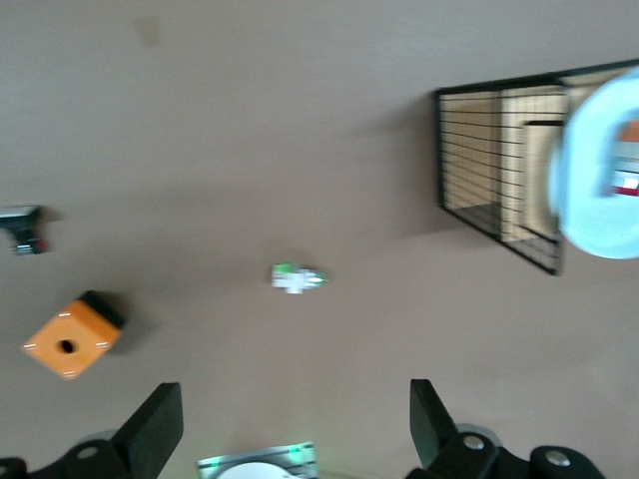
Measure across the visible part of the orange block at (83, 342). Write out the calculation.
True size ≈ 7.4 cm
Edges: (59, 313), (98, 359)
Apparent size = sqrt((98 - 59)^2 + (359 - 313)^2) = 60 px
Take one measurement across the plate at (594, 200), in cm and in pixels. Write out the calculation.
True size ≈ 16.5 cm
Edges: (593, 93), (593, 254)
Apparent size = 254 - 93 = 161 px
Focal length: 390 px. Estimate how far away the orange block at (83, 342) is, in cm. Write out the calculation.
Depth = focal length * true size / apparent size = 390 * 7.4 / 60 = 48.1 cm
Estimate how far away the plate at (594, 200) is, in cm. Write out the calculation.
Depth = focal length * true size / apparent size = 390 * 16.5 / 161 = 40.0 cm
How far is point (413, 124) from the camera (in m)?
0.500
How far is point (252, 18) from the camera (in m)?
0.441
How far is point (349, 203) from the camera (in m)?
0.527
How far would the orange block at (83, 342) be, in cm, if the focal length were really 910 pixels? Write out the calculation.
Depth = focal length * true size / apparent size = 910 * 7.4 / 60 = 112.2 cm
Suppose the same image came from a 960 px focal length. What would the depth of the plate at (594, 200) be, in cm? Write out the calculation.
Depth = focal length * true size / apparent size = 960 * 16.5 / 161 = 98.4 cm
